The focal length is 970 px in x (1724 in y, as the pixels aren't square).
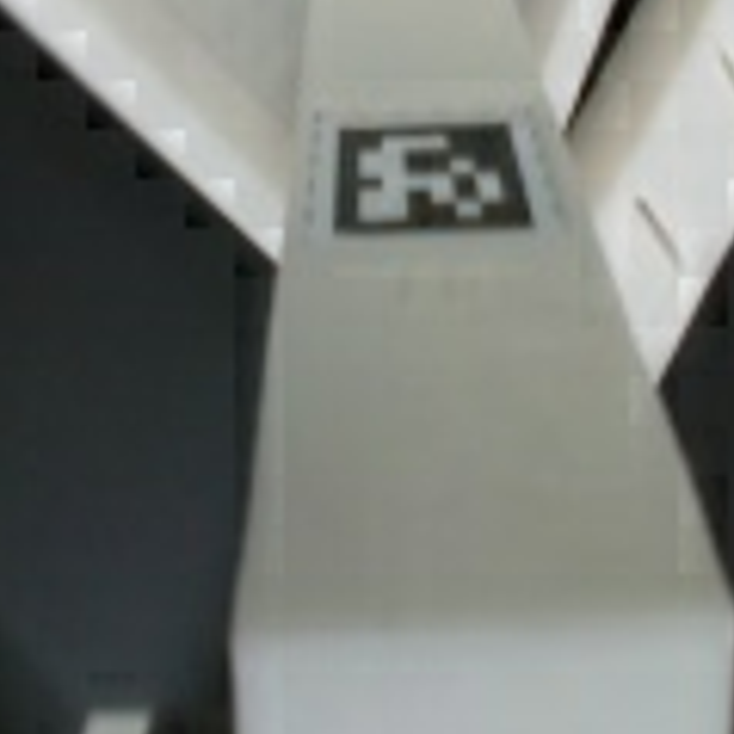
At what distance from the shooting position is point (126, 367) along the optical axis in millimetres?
209

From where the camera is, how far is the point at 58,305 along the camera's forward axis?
8.10 inches

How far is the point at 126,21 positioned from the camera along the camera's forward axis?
0.177m

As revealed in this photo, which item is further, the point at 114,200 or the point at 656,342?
the point at 114,200

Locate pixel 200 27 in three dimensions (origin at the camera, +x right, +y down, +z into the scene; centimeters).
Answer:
(-3.3, -3.8, 19.1)

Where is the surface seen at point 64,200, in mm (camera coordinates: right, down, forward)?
(-62, -19, 201)

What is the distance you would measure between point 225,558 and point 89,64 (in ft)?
0.246

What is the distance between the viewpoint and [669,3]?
0.178 meters

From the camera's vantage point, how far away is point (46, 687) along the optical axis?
22.5 cm

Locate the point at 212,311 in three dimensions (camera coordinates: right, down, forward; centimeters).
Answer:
(-3.3, -0.7, 20.7)

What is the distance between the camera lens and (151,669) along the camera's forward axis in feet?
0.739

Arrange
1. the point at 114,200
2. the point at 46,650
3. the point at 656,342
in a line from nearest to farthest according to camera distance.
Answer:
1. the point at 656,342
2. the point at 114,200
3. the point at 46,650

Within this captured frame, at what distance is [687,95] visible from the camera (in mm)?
168

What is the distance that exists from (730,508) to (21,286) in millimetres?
157

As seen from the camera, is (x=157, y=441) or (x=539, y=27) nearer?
(x=539, y=27)

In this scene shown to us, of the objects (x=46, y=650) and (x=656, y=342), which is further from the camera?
(x=46, y=650)

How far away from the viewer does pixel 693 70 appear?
0.548 ft

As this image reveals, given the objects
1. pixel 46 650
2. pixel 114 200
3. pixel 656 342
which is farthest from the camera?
pixel 46 650

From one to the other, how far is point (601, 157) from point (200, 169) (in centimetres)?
7.3

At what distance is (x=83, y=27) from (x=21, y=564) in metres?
0.081

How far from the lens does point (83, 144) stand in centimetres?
19.9

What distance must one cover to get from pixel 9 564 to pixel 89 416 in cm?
2.7
